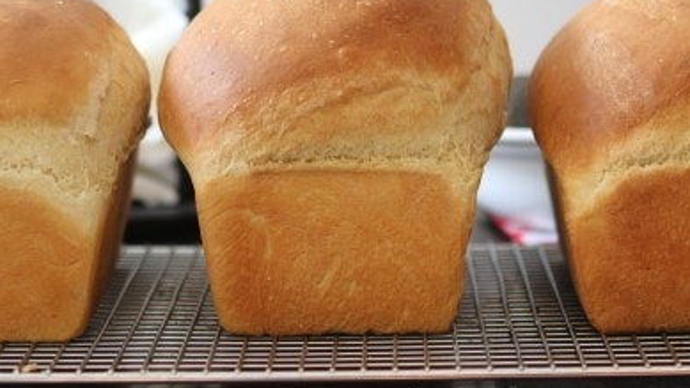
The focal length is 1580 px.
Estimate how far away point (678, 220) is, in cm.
58.1
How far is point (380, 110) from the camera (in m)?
0.570
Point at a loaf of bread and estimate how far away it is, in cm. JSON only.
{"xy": [339, 139], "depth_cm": 57.2}
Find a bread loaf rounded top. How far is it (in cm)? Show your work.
Location: (339, 68)
Edges: (162, 85), (506, 46)
Apparent span = sqrt((506 - 162)^2 + (85 - 46)^2) = 346 px
True span ≈ 12.7 cm
Depth = focal length * true span / apparent span = 1580 * 12.7 / 346 = 58.0 cm
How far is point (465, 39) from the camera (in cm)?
59.0
